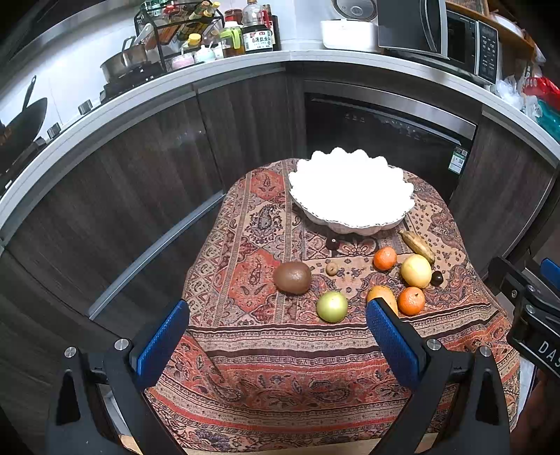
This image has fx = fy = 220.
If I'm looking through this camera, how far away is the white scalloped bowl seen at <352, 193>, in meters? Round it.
Around 0.50 meters
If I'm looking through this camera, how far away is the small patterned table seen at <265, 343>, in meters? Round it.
Around 0.30 meters
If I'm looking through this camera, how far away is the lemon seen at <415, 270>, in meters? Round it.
Around 0.31 meters
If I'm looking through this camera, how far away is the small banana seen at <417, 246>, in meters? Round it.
Around 0.36 meters
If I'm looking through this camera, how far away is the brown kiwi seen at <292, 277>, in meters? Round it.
Around 0.33 meters
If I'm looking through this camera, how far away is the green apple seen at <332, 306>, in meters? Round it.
Around 0.29 meters
